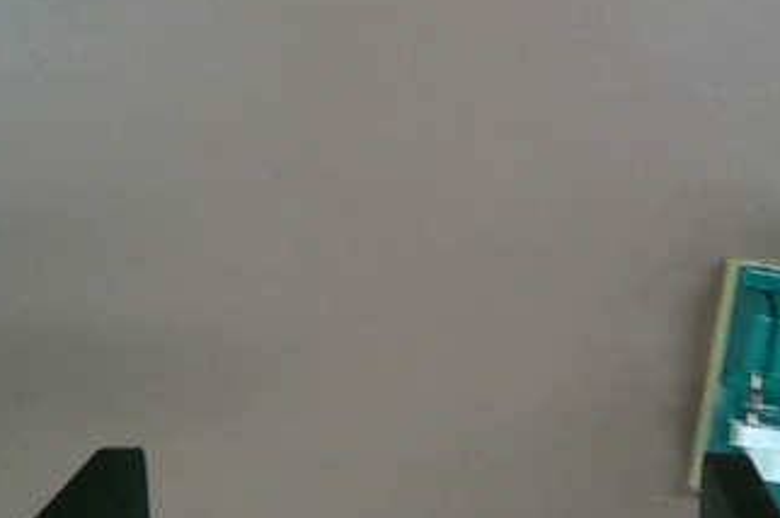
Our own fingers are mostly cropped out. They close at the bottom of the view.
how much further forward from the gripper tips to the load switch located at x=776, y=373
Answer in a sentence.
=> Measured along the approach axis, the fingertips are short of the load switch located at x=776, y=373 by 0.266m.
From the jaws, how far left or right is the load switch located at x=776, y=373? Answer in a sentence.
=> Lining my fingers up with the load switch located at x=776, y=373 takes a sideways move of 0.146m right.
